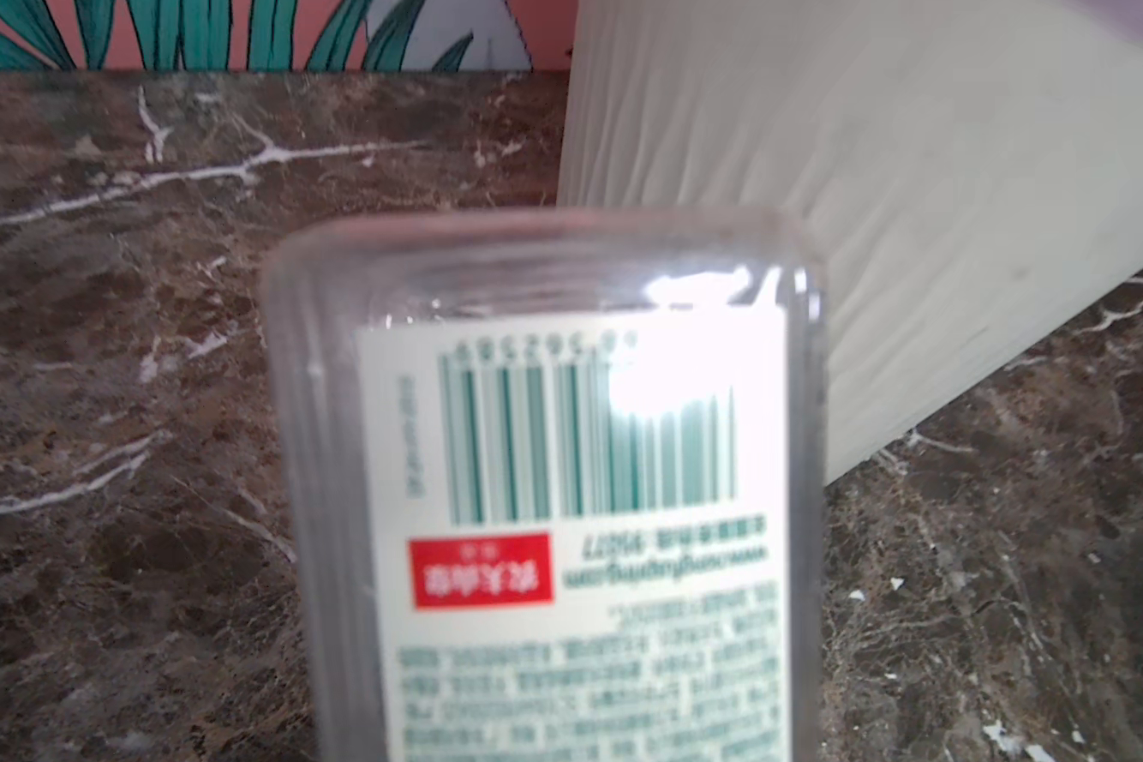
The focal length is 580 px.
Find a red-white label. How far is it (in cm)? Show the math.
Location: (468, 571)
Opposite edges: (413, 575), (550, 567)
Size in pixels = sqrt((550 - 413)^2 + (575 - 567)^2) = 137 px
Real size: about 1.2 cm
Distance from the camera = focal length * real size / size in pixels = 580 * 1.2 / 137 = 5.1 cm
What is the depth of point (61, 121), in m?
0.358
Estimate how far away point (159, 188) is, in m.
0.350
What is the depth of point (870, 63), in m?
0.132
